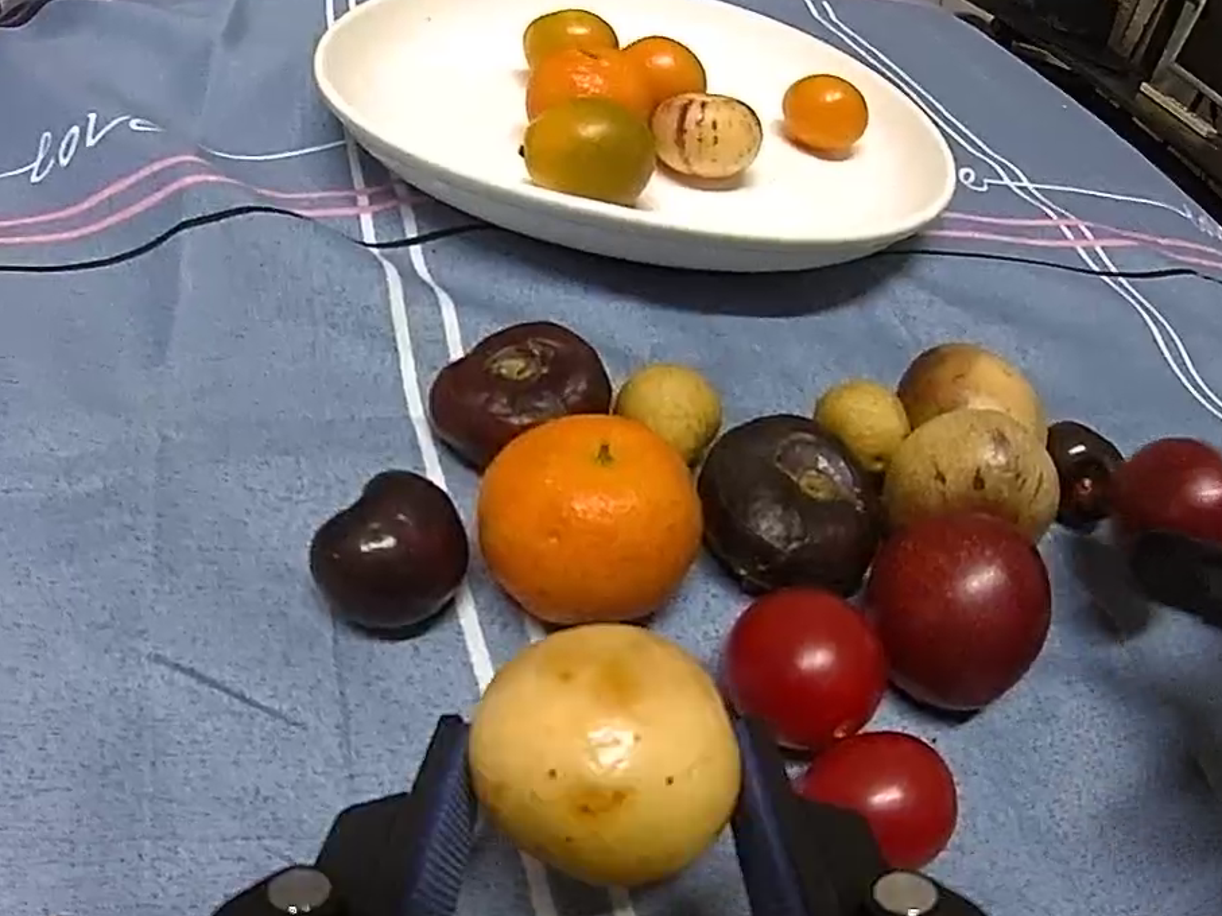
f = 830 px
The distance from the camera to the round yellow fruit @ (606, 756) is 4 inches.
